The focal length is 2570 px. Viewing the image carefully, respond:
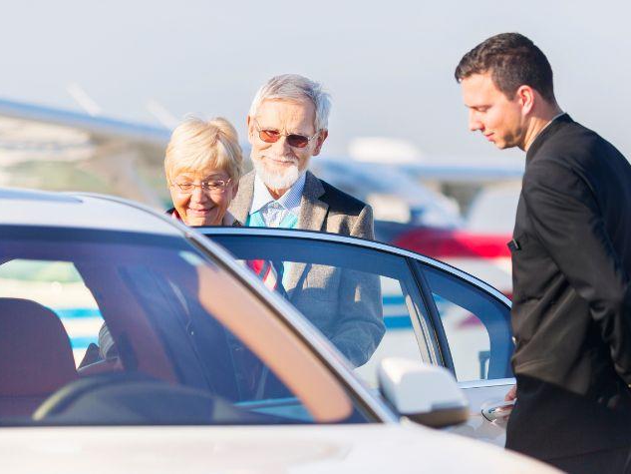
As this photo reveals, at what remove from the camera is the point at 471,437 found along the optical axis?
720cm

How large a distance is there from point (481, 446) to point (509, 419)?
5.61 ft

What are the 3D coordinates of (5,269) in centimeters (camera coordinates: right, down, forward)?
(-310, 33, 2573)

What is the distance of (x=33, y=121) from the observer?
31.1 m

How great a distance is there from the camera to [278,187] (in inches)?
349

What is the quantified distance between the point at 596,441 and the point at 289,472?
2365 millimetres

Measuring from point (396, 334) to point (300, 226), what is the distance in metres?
3.68

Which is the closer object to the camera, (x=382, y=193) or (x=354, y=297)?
(x=354, y=297)

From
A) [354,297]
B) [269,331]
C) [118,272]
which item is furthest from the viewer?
[354,297]

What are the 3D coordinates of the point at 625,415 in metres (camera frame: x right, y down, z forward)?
(0.81, 0.46, 6.67)

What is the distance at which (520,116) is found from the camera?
22.5 ft

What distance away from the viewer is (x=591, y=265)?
6.32 metres

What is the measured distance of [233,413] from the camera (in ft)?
16.9

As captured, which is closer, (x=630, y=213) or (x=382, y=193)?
(x=630, y=213)

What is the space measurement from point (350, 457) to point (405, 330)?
230 inches

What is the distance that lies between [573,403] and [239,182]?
9.07ft

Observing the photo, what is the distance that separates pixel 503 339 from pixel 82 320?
8716mm

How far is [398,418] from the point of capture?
5.23 metres

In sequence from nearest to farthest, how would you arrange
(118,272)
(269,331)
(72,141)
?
(269,331) < (118,272) < (72,141)

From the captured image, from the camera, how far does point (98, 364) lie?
6743mm

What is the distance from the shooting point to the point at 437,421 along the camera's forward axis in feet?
16.8

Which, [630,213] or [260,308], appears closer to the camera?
[260,308]

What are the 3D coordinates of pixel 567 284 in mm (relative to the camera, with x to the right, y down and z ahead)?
(645, 122, 6565)
